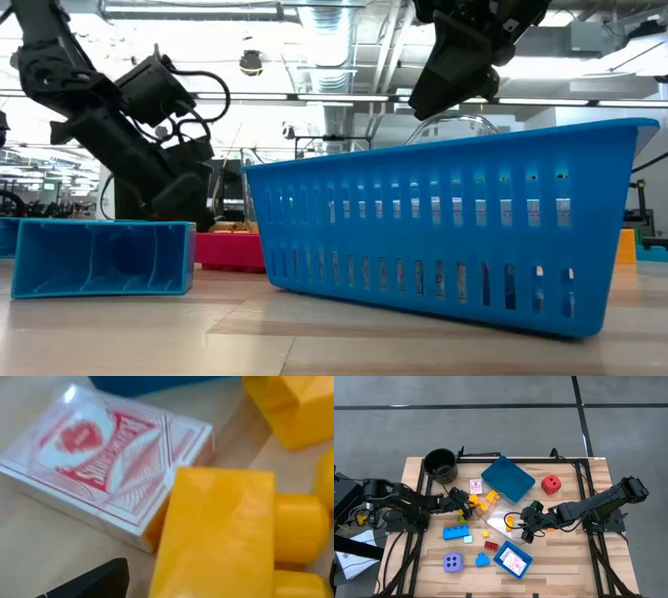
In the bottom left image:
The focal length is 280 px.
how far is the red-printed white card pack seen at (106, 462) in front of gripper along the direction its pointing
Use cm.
3.2 cm
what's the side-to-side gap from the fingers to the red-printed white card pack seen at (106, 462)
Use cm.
left: 5.6 cm
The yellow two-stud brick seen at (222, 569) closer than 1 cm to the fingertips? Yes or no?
no
